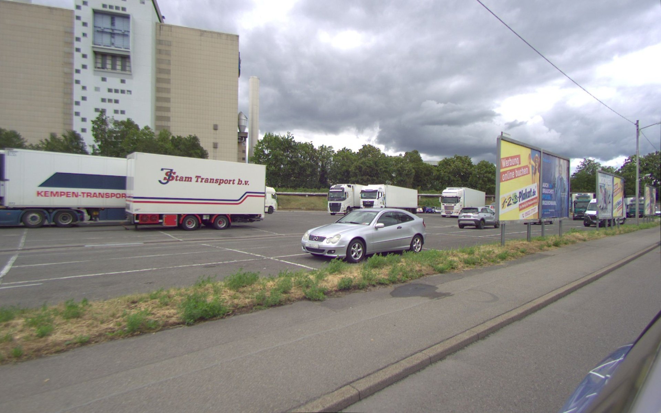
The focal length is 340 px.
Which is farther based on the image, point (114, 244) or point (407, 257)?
point (114, 244)

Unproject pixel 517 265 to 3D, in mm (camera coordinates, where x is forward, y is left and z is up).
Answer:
(8293, -4643, -1464)

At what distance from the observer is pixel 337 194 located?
44497mm

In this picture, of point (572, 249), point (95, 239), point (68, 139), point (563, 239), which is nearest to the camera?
point (572, 249)

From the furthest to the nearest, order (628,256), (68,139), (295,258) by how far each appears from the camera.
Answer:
1. (68,139)
2. (628,256)
3. (295,258)

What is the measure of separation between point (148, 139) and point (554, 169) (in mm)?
73752

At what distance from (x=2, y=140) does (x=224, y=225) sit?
72752 mm

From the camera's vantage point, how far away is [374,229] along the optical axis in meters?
9.29

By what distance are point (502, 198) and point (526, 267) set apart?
141 inches

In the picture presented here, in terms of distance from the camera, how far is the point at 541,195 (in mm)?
13206

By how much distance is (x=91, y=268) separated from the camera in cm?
763

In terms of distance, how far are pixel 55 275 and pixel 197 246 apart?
5.56 metres

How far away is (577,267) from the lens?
818 cm

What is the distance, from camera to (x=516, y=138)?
1159 centimetres

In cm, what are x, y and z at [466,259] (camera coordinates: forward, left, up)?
(835, -344, -134)

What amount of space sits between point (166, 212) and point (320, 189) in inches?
2421

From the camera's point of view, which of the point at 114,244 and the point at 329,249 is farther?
the point at 114,244

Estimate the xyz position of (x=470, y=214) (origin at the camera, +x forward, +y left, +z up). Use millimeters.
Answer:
(25672, -10851, -866)

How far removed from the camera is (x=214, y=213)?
20.1m

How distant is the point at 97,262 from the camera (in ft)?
28.1

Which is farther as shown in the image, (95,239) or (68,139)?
(68,139)

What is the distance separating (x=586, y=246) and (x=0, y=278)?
16.8 metres

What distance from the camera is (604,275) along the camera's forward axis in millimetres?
7716
